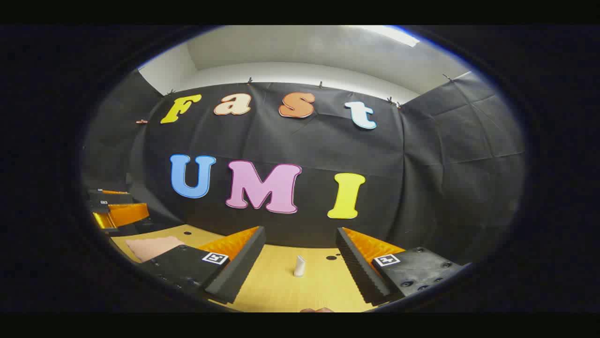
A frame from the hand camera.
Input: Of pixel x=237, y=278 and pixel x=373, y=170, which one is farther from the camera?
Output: Looks like pixel x=373, y=170.
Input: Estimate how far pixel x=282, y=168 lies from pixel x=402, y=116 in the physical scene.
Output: It comes to 37.4 in.
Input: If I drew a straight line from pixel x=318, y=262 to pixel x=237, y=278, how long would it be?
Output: It comes to 27.5 in.
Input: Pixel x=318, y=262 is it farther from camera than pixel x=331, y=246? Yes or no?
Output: no
